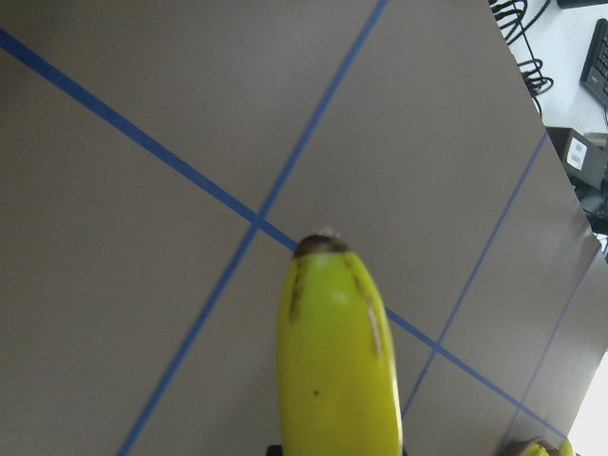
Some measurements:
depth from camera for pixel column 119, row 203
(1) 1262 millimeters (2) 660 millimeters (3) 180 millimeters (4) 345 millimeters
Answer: 4
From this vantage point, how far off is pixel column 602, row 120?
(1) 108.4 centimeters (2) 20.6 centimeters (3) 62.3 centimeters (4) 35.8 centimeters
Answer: 1
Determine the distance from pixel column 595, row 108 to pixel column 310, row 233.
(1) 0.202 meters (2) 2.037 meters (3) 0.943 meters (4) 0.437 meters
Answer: 3
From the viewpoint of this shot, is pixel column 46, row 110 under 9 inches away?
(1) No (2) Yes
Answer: 1
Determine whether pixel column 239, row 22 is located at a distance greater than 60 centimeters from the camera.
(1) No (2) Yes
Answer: 1
